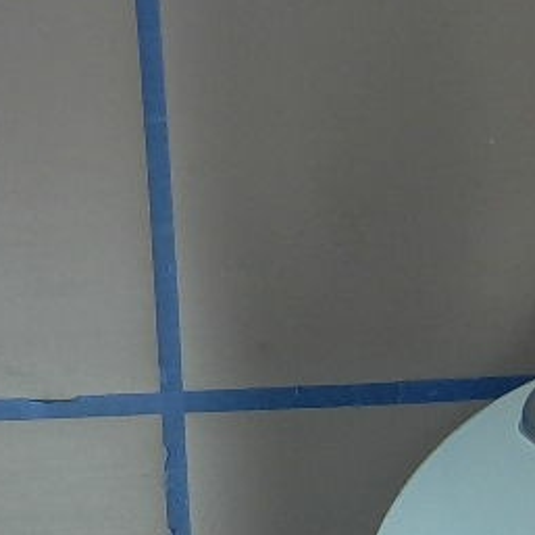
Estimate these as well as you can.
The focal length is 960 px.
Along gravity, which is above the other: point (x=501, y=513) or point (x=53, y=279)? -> Point (x=501, y=513)
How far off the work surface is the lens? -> 40.5 cm
